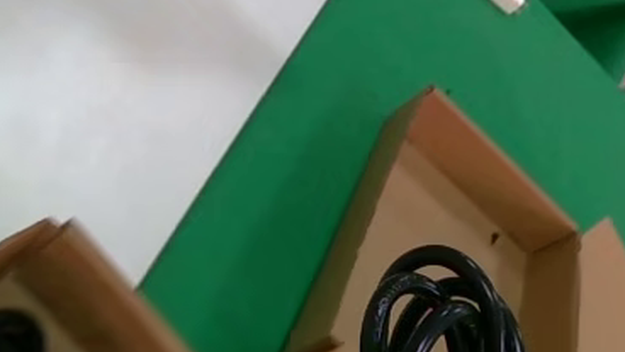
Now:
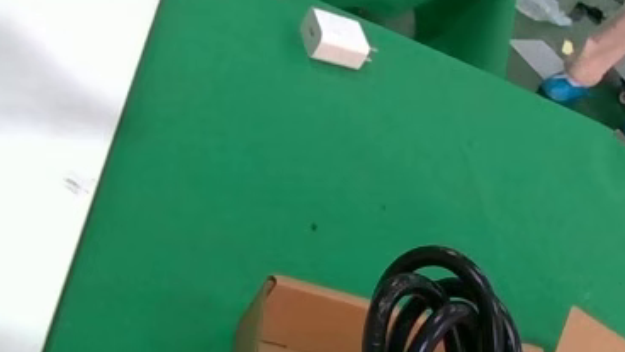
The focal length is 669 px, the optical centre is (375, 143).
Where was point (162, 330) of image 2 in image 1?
[347, 92]
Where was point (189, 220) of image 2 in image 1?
[376, 43]
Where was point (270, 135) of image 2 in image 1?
[438, 23]
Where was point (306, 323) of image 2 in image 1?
[437, 129]
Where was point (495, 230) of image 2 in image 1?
[565, 165]
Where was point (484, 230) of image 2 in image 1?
[558, 160]
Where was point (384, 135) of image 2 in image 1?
[512, 64]
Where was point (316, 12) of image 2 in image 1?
out of view
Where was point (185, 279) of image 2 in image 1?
[366, 74]
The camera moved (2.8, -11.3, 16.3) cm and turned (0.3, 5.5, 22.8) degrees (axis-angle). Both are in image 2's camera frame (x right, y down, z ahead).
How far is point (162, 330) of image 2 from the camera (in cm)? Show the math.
In image 1: (347, 92)
Lens distortion: small
Corrected for the turn = (347, 92) rotated by (-0.3, -5.5, -22.8) degrees = (267, 123)
Disparity in y = 123 - 330 = -207 px
Pixels from centre = 123 - 143 = -20 px
Depth = (focal length × move down - pixels from centre × move ahead) / disparity = (669 × (-11.3) - (-20) × 16.3) / (-207) = (-7559.7 - (-326)) / (-207) = -7233.7 / (-207) = 34.9 cm
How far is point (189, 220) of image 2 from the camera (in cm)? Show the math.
In image 1: (376, 43)
Lens distortion: small
Corrected for the turn = (376, 43) rotated by (-0.3, -5.5, -22.8) degrees = (275, 66)
Disparity in y = 66 - 220 = -154 px
Pixels from centre = 66 - 143 = -77 px
Depth = (focal length × move down - pixels from centre × move ahead) / disparity = (669 × (-11.3) - (-77) × 16.3) / (-154) = (-7559.7 - (-1255.1)) / (-154) = -6304.6 / (-154) = 40.9 cm
